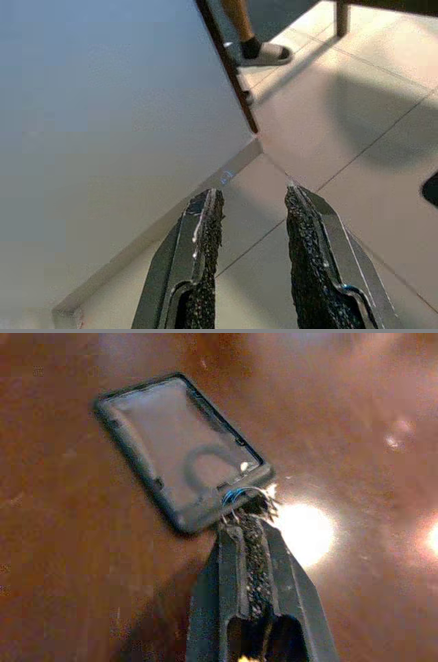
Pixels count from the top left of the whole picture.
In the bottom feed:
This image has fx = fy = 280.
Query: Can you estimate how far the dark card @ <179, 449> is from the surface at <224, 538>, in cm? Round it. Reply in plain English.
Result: The surface at <224, 538> and the dark card @ <179, 449> are 7 cm apart.
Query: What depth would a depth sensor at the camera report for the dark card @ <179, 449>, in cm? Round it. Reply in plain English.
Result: The camera's distance to the dark card @ <179, 449> comes out to 14 cm.
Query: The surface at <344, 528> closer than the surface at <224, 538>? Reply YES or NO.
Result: NO
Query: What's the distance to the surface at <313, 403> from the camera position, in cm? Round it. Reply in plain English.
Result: The estimated depth of the surface at <313, 403> from the camera is 19 cm.
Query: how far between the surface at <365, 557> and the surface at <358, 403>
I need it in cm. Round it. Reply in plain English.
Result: In the real scene, the surface at <365, 557> and the surface at <358, 403> are separated by 12 cm, point to point.
